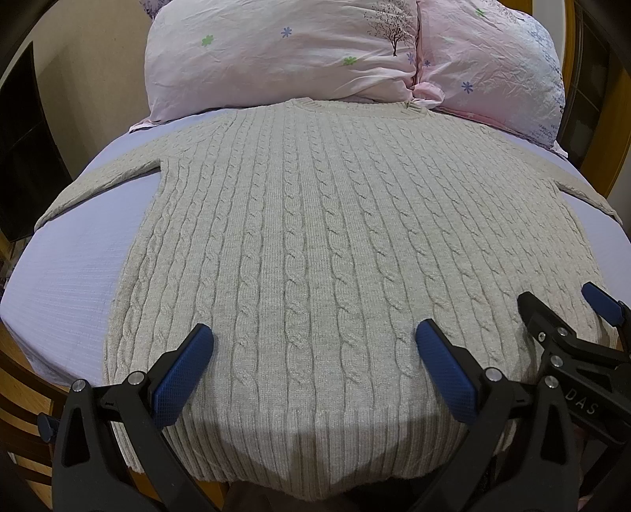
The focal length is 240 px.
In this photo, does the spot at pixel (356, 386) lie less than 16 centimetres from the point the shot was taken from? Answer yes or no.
yes
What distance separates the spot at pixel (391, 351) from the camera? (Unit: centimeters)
9.9 centimetres
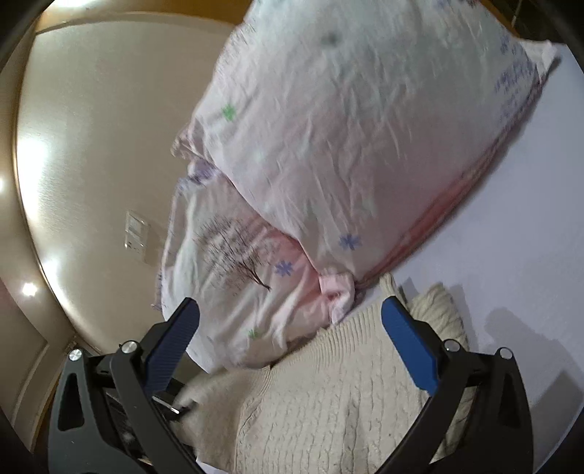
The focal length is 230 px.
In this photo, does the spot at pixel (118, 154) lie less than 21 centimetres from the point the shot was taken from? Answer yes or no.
no
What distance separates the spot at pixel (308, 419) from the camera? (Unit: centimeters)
21.8 centimetres
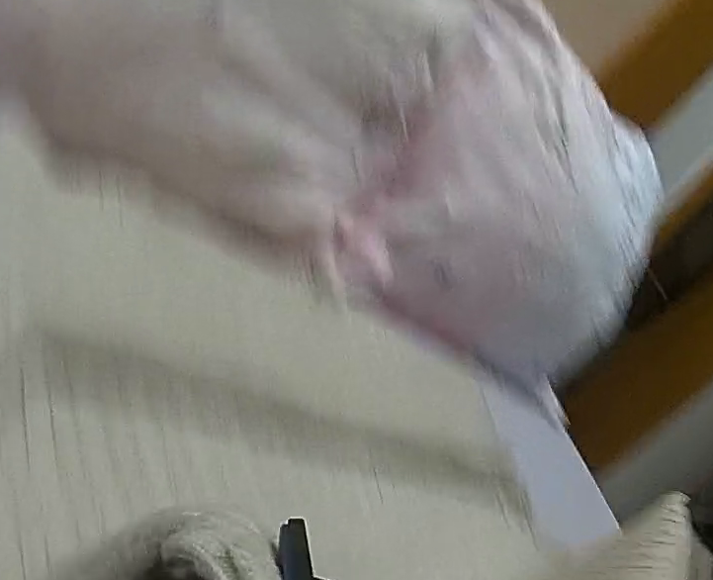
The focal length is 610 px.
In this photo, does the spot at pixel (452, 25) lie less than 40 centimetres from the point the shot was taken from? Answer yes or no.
no
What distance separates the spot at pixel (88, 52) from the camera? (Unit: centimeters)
33.3 centimetres
